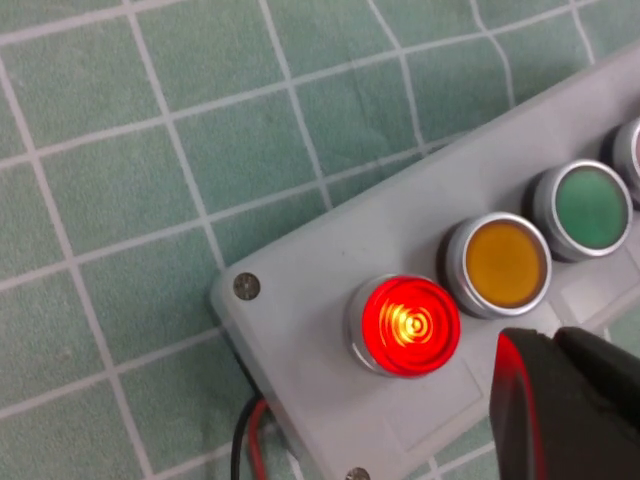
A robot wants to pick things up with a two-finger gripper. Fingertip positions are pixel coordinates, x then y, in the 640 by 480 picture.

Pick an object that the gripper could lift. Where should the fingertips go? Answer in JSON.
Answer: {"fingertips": [[387, 235], [400, 423]]}

